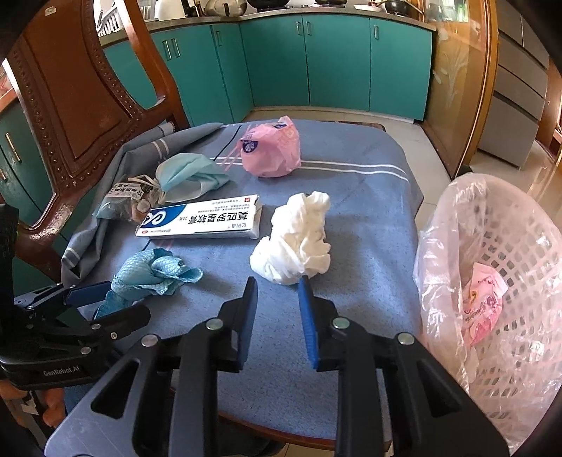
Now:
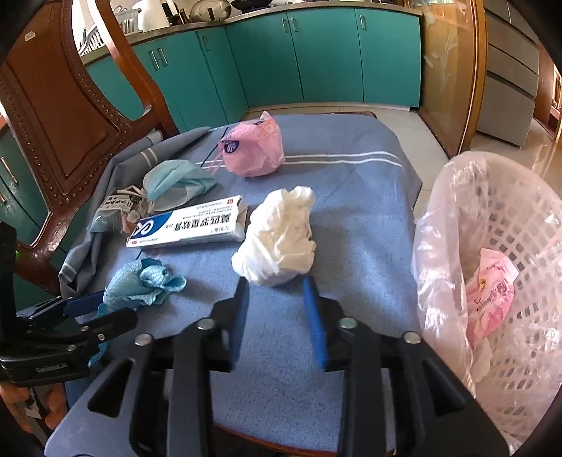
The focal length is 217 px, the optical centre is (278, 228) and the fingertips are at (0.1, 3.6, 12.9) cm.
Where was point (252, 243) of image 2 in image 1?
[278, 244]
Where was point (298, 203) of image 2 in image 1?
[315, 208]
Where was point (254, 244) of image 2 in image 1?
[281, 245]
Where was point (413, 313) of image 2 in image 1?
[413, 314]
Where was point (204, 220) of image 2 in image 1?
[221, 216]
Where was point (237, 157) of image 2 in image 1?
[255, 157]
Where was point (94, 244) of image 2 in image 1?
[99, 231]
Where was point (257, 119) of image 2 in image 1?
[274, 122]
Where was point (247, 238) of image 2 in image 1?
[273, 239]
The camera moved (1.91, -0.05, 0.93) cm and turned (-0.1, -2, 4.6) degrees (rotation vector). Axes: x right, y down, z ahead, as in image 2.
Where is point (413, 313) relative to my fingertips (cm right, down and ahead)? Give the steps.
In image 1: (413, 314)
Lens distortion: too large to triangulate
Estimated depth ≈ 11.1 cm
Right of the camera ≈ 8.6 cm
Down from the camera ≈ 5.4 cm
Offset = (right, down, depth) - fingertips = (8.6, 5.4, 11.1) - (0.1, 3.6, 12.9) = (8.5, 1.8, -1.8) cm
Between the fingers? no
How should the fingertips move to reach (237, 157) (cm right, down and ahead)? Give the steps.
In image 1: (255, 157)
Lens distortion: small
Without the rotation = (255, 157) rotated by (0.1, 2, -4.6) degrees = (257, 159)
Shift in x = 257 - 237 = 20 px
Pixels from centre = 257 - 278 = -21 px
Depth = (focal length * move right - pixels from centre * move ahead) / shift = (217 * 1.91 - (-21) * 0.93) / 20 = (414.47 - (-19.53)) / 20 = 434 / 20 = 21.7 cm
Right of the camera ≈ -4.4 cm
Down from the camera ≈ -7.5 cm
Offset = (right, down, depth) - fingertips = (-4.4, -7.5, 21.7) - (0.1, 3.6, 12.9) = (-4.5, -11.1, 8.8) cm
Between the fingers? no
